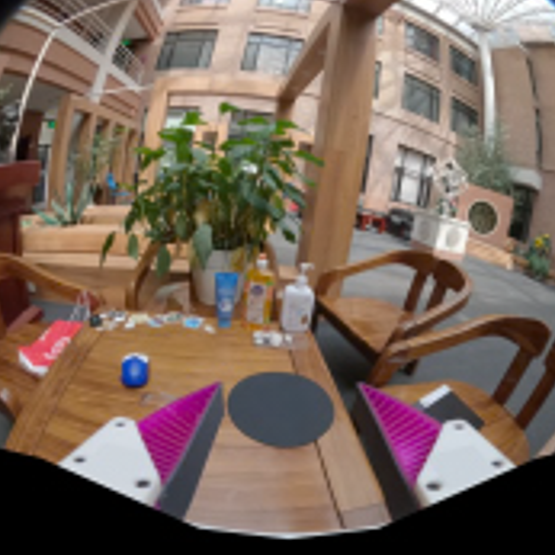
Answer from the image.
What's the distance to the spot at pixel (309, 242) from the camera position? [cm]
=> 188.9
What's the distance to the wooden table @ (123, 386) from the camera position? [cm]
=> 48.7
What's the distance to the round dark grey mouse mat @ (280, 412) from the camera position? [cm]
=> 50.1
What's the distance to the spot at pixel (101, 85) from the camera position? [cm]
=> 417.9
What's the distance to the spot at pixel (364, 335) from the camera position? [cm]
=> 115.9
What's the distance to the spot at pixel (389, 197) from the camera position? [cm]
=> 732.9
